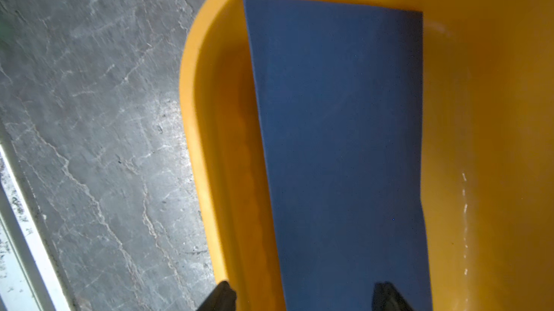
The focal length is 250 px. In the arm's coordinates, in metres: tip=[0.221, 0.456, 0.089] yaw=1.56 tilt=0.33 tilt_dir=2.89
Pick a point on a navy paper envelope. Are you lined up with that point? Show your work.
Navy paper envelope: pixel (336, 56)
Going straight down, the gripper lands at: (309, 264)
Gap right in the image: about 0.012 m
Gap up in the image: about 0.086 m
Image right, in the arm's axes = (cos(yaw), sin(yaw)) = (cos(1.56), sin(1.56)) = (0.011, 1.000)
Image up, in the arm's axes = (-sin(yaw), cos(yaw)) = (-1.000, 0.011)
Move = gap right * image right + gap up * image up = 0.012 * (0.011, 1.000) + 0.086 * (-1.000, 0.011) = (-0.086, 0.013) m
New position = tip + move = (0.221, 0.456) + (-0.086, 0.013) = (0.135, 0.469) m
Length of the move = sqrt((-0.086)^2 + 0.013^2) = 0.087 m
Lined up (within 0.02 m)? 0.087 >= 0.02, so no
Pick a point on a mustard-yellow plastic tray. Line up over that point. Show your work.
Mustard-yellow plastic tray: pixel (512, 299)
Going straight down, the gripper lands at: (309, 264)
Gap right in the image: about 0.123 m
Gap up in the image: about -0.040 m
Image right, in the arm's axes = (cos(yaw), sin(yaw)) = (cos(1.56), sin(1.56)) = (0.011, 1.000)
Image up, in the arm's axes = (-sin(yaw), cos(yaw)) = (-1.000, 0.011)
Move = gap right * image right + gap up * image up = 0.123 * (0.011, 1.000) + (-0.040) * (-1.000, 0.011) = (0.041, 0.123) m
New position = tip + move = (0.221, 0.456) + (0.041, 0.123) = (0.262, 0.579) m
Length of the move = sqrt(0.041^2 + 0.123^2) = 0.130 m
Lined up already (within 0.02 m)? 0.130 >= 0.02, so no
